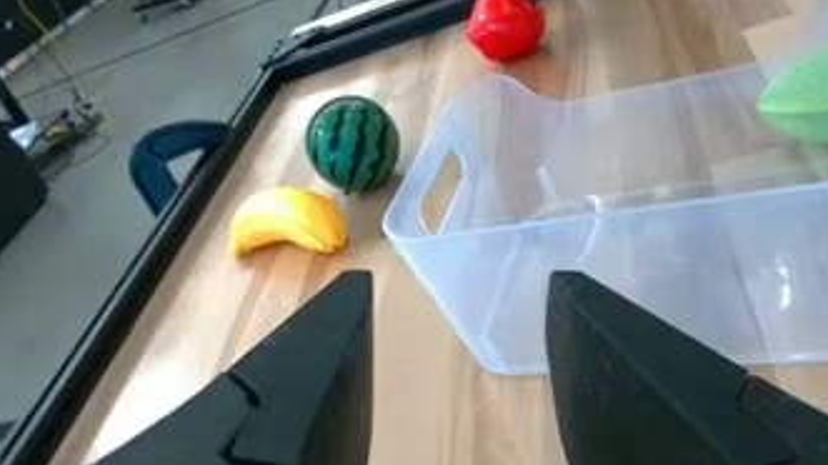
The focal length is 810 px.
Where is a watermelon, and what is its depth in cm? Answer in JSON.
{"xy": [353, 138], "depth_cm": 52.0}
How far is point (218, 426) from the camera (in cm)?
6.5
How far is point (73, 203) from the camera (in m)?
3.446
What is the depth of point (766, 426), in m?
0.066
